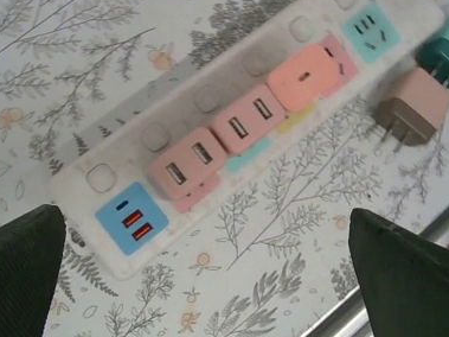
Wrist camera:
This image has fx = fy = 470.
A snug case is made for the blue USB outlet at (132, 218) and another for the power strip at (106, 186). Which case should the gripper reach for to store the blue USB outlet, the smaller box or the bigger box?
the smaller box
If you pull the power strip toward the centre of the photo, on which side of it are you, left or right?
right
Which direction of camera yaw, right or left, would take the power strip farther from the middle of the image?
right
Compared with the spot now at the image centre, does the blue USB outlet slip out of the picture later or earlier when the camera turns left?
later
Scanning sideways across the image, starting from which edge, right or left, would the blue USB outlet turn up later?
right
